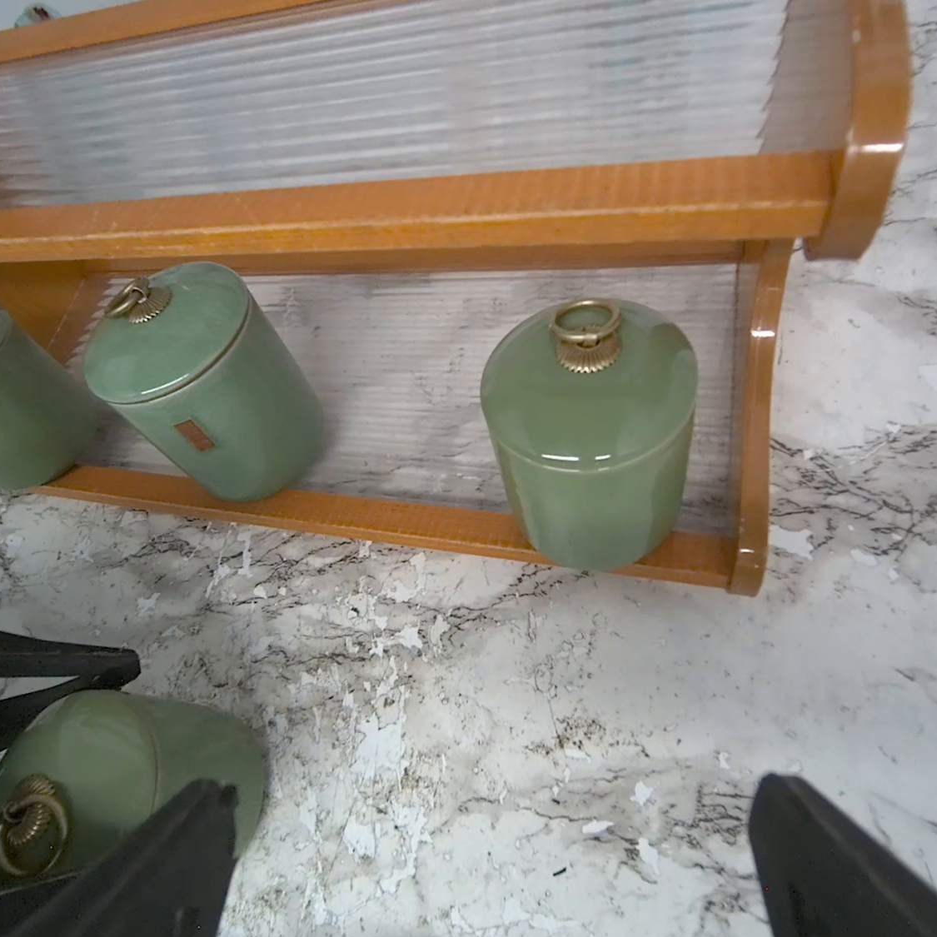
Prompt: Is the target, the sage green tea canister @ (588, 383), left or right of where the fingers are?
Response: right

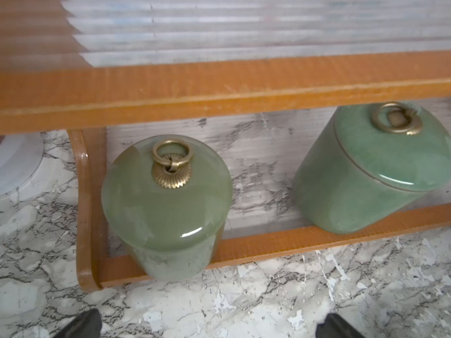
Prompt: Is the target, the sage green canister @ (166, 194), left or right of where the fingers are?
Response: left

